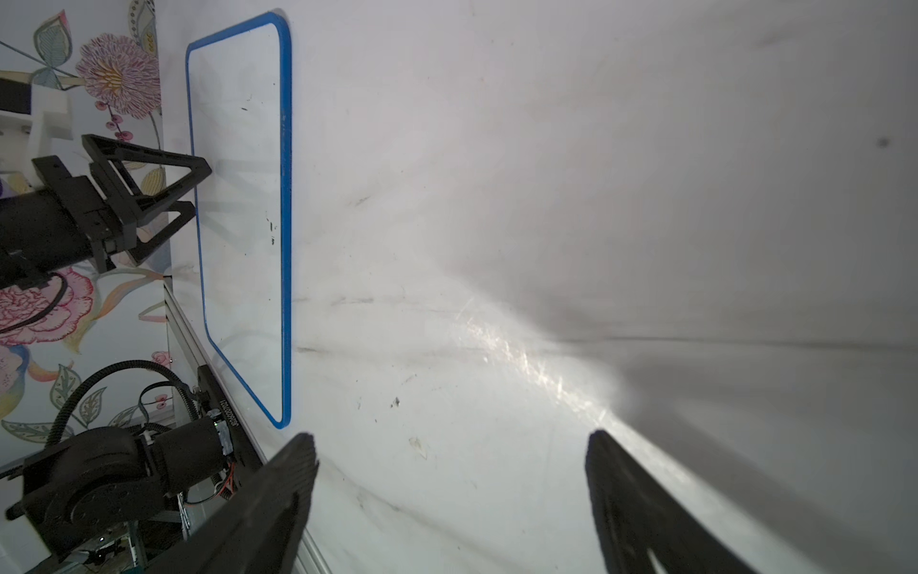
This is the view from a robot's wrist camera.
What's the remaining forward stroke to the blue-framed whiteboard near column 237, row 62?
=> Around 234 mm.
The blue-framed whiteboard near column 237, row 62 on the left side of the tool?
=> Yes.
